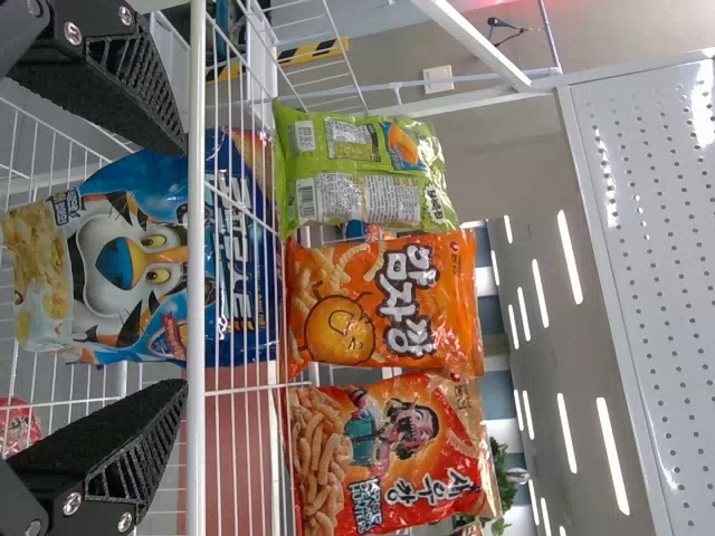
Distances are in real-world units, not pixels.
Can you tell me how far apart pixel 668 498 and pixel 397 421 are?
27.8cm

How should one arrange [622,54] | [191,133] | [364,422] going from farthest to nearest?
[622,54]
[364,422]
[191,133]

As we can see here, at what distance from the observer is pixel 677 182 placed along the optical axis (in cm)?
49.1

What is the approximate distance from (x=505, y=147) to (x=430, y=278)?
1.410m

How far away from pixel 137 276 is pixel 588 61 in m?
1.822

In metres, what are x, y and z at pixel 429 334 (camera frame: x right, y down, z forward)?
(0.071, 0.073, 0.464)

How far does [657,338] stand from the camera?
1.527ft

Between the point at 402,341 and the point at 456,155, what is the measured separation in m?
1.424

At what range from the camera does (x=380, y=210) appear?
502 millimetres

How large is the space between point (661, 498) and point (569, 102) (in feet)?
1.478

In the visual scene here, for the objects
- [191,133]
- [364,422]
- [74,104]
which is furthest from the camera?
[364,422]

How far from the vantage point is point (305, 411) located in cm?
45.3

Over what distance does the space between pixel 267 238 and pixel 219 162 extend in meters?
0.098

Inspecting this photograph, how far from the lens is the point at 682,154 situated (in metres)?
0.495

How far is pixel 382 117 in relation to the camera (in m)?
0.544

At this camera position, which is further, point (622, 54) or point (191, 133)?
point (622, 54)

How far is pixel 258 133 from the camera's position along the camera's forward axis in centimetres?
51.8

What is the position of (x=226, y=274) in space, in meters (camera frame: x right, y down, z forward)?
(-0.147, 0.009, 0.475)

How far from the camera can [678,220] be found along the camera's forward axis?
1.584ft

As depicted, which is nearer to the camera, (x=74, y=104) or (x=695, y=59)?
(x=74, y=104)

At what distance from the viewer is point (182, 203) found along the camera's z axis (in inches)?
18.56

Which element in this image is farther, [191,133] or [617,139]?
[617,139]

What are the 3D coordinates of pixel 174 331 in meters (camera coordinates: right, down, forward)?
(-0.195, 0.069, 0.457)
